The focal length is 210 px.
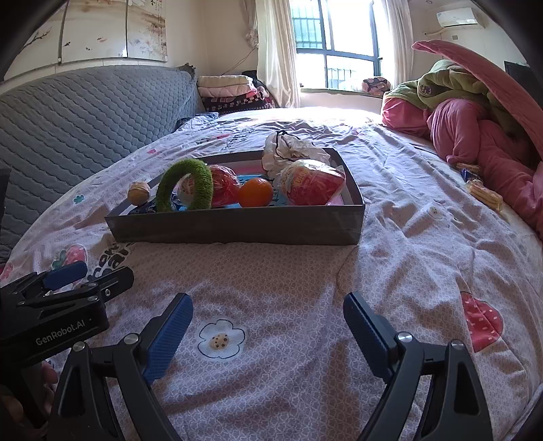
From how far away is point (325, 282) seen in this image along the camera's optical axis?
14.5 centimetres

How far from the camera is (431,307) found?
105mm

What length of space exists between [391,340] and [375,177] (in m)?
0.29

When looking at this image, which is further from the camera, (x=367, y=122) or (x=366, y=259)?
(x=367, y=122)

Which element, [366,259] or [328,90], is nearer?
[366,259]

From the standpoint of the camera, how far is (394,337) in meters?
0.07

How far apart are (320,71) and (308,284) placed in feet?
12.14

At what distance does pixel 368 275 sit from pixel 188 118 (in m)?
1.51

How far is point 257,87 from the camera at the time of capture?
1.78 m

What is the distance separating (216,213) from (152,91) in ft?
4.42

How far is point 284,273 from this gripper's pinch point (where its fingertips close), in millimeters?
30

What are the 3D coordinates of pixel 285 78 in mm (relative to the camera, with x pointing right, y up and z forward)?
(195, 1994, 2048)

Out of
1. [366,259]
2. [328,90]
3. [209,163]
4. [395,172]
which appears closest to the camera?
[366,259]

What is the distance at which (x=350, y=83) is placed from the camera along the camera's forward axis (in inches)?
97.50

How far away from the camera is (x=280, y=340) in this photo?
0.381 feet

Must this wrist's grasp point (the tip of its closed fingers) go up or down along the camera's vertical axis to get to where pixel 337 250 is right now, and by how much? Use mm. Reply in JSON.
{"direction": "up", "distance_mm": 25}

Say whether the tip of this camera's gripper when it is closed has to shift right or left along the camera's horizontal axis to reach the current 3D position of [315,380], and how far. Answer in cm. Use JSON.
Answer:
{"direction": "right", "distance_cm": 2.4}

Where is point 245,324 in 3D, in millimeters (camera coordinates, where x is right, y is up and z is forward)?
(-16, -57, 128)

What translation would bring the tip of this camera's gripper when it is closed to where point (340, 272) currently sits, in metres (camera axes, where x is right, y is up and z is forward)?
(0.053, 0.010, 0.022)

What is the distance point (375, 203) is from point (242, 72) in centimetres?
284.4

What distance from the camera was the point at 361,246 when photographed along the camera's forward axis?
0.17 metres

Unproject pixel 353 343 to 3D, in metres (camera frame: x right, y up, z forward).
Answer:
(0.050, -0.064, 0.107)

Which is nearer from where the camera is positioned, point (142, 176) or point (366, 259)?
point (366, 259)

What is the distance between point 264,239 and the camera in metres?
0.19

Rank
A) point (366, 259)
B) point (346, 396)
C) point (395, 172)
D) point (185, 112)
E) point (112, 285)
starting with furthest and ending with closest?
point (185, 112)
point (395, 172)
point (366, 259)
point (112, 285)
point (346, 396)

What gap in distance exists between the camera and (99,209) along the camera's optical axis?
297 mm

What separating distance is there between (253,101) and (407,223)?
193.9cm
